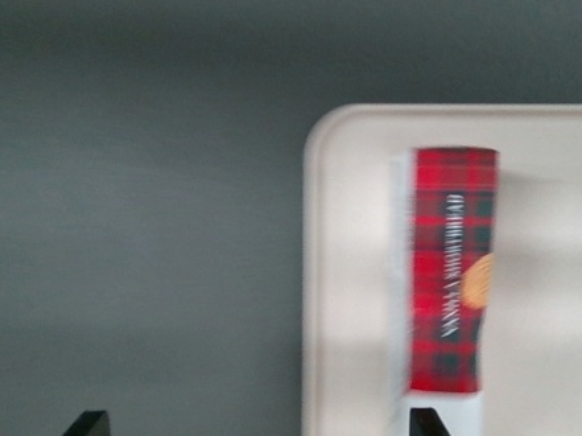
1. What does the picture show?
A red tartan shortbread package in an off-white tray on a dark grey surface, seen from above with gripper tips at the bottom.
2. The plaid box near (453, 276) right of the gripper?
yep
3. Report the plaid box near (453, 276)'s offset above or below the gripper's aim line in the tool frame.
up 2.5 cm
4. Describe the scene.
A pale tray with rounded corners sits on a dark grey surface, running off the right side of the view. A long red plaid package with white lettering and a picture of a round biscuit lies in the tray. Two dark gripper tips show at the bottom edge.
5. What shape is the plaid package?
It is a long, narrow rectangle.
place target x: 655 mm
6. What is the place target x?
655 mm
